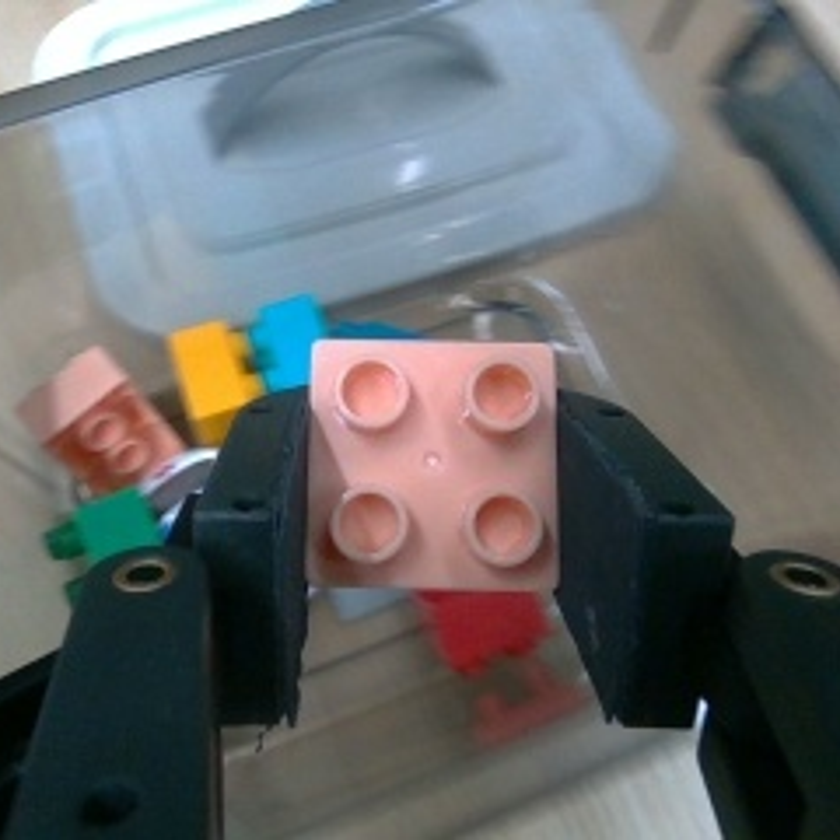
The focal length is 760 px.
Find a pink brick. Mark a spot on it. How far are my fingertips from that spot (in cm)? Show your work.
Where the fingertips would meet: at (412, 463), depth ~ 11.2 cm
Pink brick: at (432, 509), depth ~ 10.6 cm
Forward = object depth - fingertip depth = 10.6 - 11.2 = -0.6 cm
Right of the fingertips ~ 0.2 cm
Down from the fingertips ~ 0.6 cm
Straight-line distance = sqrt(forward**2 + right**2 + down**2) = sqrt((-0.6)**2 + 0.2**2 + 0.6**2) = 0.9 cm
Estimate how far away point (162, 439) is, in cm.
24.5
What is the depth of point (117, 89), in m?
0.165
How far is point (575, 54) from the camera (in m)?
0.335
